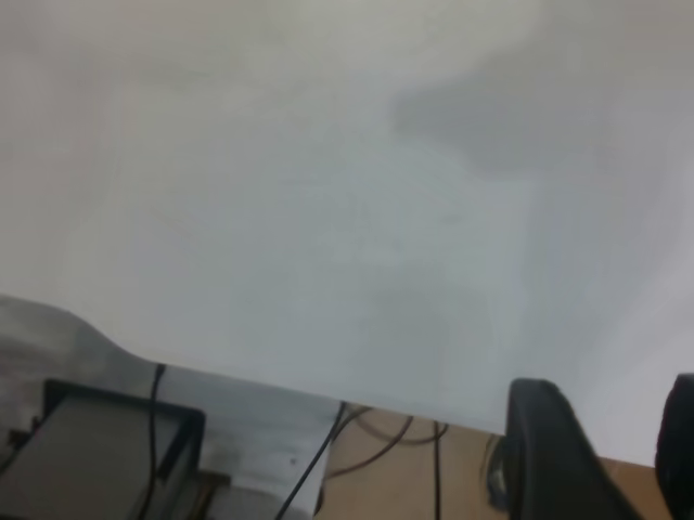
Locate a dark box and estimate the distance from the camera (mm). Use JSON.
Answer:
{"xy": [97, 444], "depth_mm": 720}

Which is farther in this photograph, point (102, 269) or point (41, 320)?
point (41, 320)

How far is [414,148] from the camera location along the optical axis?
0.335 metres

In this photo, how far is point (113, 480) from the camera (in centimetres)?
68.5

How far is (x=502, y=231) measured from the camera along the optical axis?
349 millimetres

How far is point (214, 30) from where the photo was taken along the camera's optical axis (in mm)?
321

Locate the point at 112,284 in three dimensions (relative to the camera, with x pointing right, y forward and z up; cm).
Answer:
(-13.3, 38.6, -1.1)

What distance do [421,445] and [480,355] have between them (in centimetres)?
55.9

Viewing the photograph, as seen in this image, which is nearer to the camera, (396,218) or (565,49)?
(565,49)

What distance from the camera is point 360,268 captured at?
1.200 feet

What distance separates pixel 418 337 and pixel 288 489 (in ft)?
1.690

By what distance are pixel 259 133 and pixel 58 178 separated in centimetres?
11.6

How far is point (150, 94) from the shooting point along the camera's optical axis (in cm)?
33.8

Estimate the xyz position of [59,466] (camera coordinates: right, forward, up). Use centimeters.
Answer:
(-29.2, 69.1, -20.9)

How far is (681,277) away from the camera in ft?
1.146

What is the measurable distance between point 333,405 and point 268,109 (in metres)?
0.497

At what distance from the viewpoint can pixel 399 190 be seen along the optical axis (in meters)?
0.345
